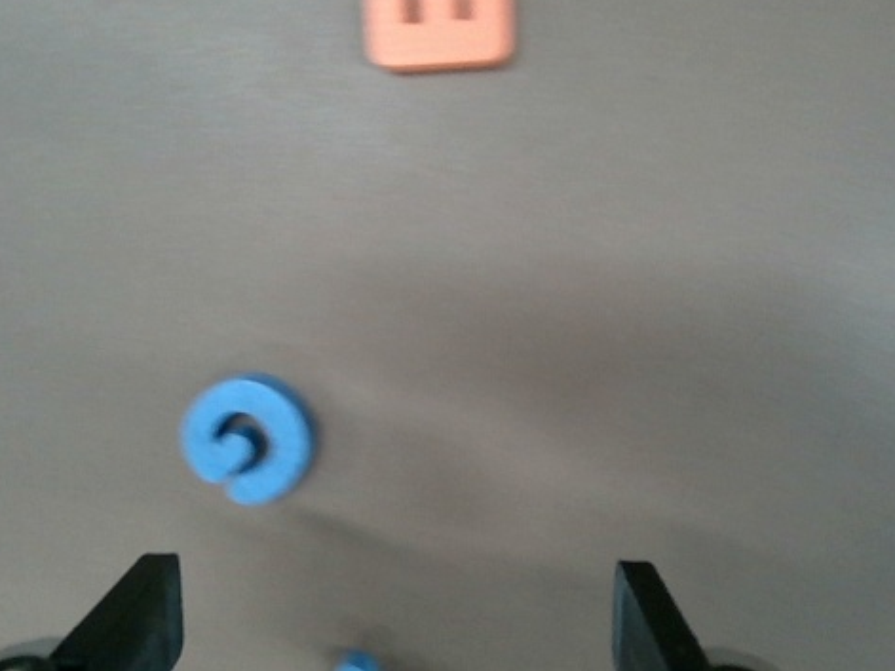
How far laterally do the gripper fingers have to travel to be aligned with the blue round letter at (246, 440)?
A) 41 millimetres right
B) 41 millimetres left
B
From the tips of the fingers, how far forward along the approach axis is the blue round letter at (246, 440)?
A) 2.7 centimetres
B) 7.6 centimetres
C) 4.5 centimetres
A
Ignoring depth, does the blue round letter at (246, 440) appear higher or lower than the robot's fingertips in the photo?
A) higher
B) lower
A
